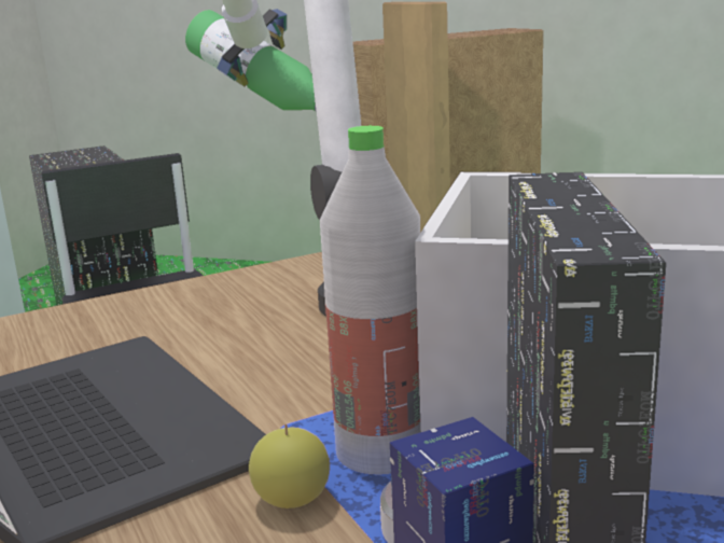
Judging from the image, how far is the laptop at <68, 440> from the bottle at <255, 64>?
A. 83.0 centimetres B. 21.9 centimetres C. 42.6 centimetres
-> A. 83.0 centimetres
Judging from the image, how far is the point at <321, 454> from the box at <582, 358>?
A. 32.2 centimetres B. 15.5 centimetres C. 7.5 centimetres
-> A. 32.2 centimetres
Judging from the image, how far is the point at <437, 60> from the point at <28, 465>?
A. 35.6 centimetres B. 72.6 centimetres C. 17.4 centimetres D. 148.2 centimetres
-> D. 148.2 centimetres
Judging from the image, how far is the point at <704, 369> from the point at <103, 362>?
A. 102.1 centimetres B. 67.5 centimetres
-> B. 67.5 centimetres
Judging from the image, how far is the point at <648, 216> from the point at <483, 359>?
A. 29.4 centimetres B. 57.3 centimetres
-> A. 29.4 centimetres
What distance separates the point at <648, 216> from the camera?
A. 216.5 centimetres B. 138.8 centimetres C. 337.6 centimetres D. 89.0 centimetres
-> D. 89.0 centimetres
